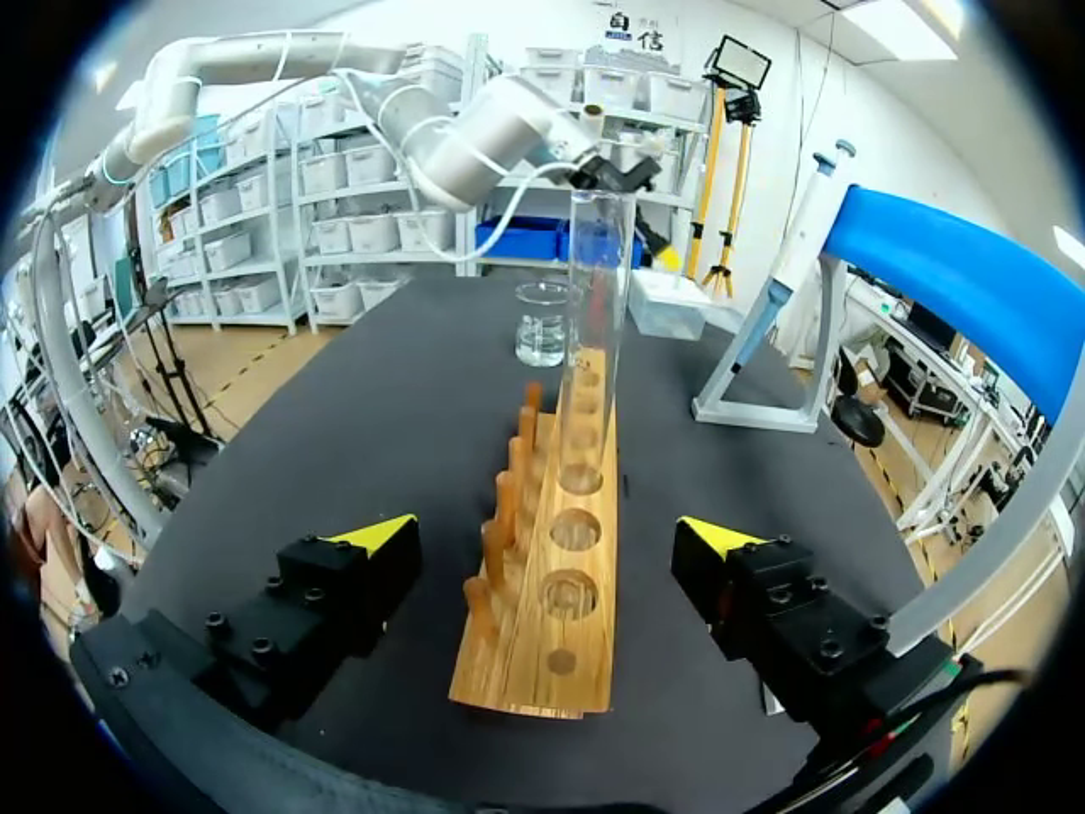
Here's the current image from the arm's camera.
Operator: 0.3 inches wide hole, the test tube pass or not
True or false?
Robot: false
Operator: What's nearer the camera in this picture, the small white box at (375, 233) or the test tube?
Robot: the test tube
